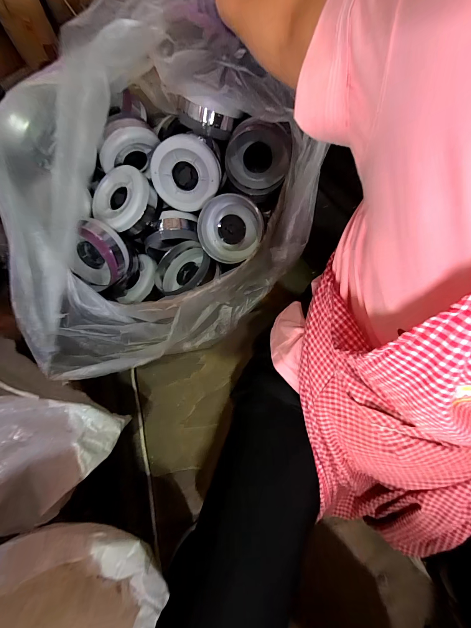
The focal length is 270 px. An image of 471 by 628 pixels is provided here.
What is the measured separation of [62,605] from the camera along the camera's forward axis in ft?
1.693

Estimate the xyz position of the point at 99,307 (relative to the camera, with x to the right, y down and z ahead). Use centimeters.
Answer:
(-29.4, -1.7, 57.6)

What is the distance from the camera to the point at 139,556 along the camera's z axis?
48.4cm

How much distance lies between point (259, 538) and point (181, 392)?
51.5 centimetres

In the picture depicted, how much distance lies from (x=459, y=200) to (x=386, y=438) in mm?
278

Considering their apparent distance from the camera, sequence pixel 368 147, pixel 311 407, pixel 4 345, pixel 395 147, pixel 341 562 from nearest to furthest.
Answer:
pixel 395 147 → pixel 368 147 → pixel 311 407 → pixel 4 345 → pixel 341 562

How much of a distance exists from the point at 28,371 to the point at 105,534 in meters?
0.403

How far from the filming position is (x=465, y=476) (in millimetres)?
346

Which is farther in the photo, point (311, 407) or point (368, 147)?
point (311, 407)

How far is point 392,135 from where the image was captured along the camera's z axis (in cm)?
16.6

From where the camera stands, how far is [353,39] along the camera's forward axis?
0.182m

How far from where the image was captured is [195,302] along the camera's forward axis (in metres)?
0.640

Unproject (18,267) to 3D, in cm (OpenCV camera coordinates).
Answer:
(-38.7, -8.5, 47.3)

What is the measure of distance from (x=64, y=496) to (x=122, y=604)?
23.7 centimetres

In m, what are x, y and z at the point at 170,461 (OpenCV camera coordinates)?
(-0.186, 0.411, 0.782)

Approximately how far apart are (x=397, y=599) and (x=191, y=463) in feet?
1.841

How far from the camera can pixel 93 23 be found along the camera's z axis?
0.434 metres

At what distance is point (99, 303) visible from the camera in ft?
1.883

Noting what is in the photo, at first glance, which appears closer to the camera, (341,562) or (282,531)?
(282,531)

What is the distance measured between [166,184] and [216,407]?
0.644 meters

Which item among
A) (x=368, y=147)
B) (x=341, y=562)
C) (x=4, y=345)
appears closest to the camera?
(x=368, y=147)

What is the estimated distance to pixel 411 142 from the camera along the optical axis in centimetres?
15.4

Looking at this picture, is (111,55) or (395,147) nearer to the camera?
(395,147)
